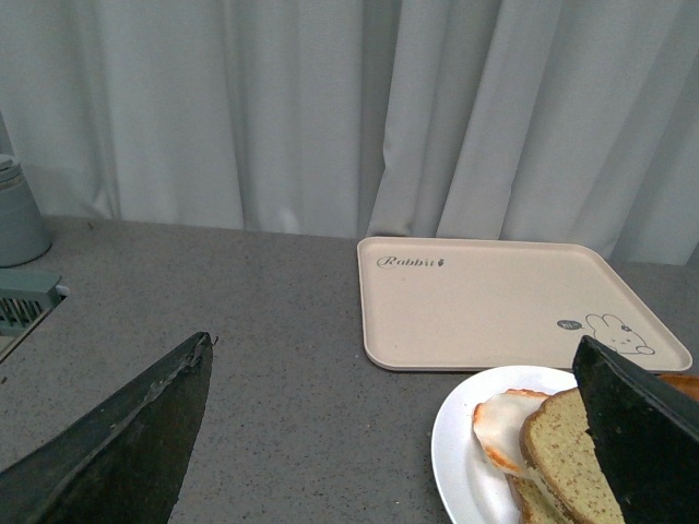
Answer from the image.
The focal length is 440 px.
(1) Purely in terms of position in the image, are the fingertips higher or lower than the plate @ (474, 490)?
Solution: higher
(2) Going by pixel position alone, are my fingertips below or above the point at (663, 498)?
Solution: above
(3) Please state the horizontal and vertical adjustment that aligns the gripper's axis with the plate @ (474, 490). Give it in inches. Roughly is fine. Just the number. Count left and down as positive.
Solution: -4, 10
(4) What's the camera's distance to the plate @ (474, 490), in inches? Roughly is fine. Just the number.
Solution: 14
